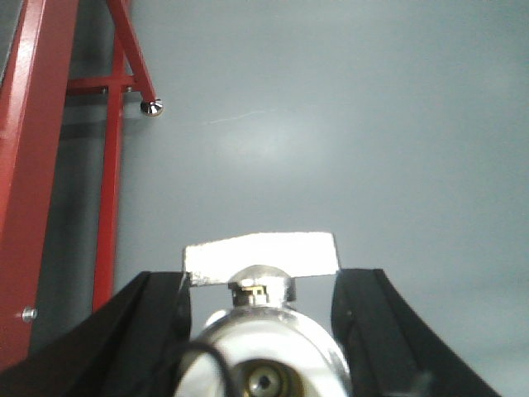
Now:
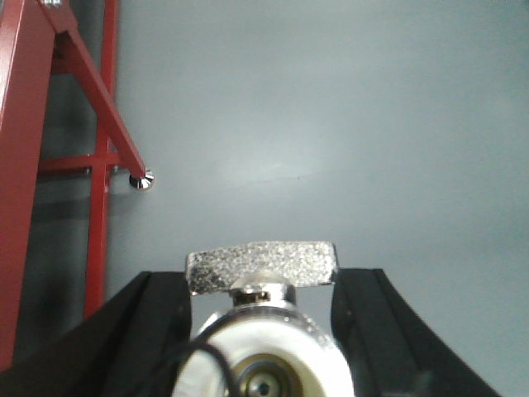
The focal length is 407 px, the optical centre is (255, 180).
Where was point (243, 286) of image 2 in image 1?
moved
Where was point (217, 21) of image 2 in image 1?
[240, 13]
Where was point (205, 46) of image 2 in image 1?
[227, 38]
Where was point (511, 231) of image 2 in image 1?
[525, 233]
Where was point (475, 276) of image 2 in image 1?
[487, 276]
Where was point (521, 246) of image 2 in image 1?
out of view
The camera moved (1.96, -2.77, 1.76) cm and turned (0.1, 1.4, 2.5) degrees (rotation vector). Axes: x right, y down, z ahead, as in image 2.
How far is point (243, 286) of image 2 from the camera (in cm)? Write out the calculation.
Same point in image 1: it moved, so can't triangulate
Depth by eye ≈ 23.8 cm
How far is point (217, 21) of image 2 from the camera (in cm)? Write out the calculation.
Same point in image 1: (240, 13)
Lens distortion: small
Corrected for the turn = (240, 13) rotated by (-0.1, -1.4, -2.5) degrees = (223, 15)
Disparity in x = 223 - 217 = 6 px, too small to triangulate
Depth by eye ≈ 158.4 cm
